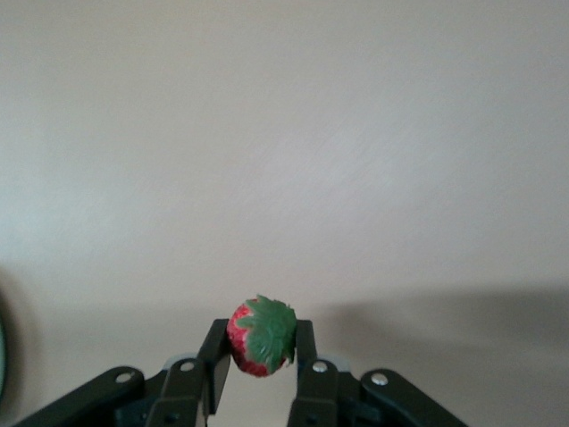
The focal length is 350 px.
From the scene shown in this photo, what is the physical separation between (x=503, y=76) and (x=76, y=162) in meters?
0.352

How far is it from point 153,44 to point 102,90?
69mm

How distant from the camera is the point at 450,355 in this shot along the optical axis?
0.201m

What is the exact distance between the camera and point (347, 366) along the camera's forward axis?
0.449 ft

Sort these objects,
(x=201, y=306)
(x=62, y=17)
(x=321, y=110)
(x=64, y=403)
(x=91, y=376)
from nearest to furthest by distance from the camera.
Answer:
(x=64, y=403), (x=321, y=110), (x=201, y=306), (x=91, y=376), (x=62, y=17)

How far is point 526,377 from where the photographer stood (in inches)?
7.30

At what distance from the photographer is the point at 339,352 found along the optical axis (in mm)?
226

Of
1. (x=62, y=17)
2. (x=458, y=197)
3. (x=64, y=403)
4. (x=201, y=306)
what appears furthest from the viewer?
(x=62, y=17)

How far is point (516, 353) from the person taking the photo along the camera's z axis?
0.188 meters

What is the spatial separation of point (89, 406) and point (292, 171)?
18.2 cm

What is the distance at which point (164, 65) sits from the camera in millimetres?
297

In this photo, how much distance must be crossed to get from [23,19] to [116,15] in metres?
0.130

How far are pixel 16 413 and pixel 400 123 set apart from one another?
44.5 centimetres

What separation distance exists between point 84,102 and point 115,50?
0.059m

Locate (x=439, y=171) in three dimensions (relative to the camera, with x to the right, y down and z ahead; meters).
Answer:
(0.094, -0.026, 0.208)

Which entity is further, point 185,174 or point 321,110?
point 185,174

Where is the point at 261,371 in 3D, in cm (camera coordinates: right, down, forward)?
(-0.9, 6.4, 14.0)

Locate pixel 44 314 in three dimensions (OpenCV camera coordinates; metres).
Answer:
(-0.235, 0.099, 0.336)

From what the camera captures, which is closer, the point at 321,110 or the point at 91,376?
the point at 321,110

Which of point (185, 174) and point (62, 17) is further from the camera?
point (62, 17)

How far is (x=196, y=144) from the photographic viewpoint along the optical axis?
0.918 feet

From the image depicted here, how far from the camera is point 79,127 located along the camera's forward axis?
33.6 centimetres

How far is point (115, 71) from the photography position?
32.0cm
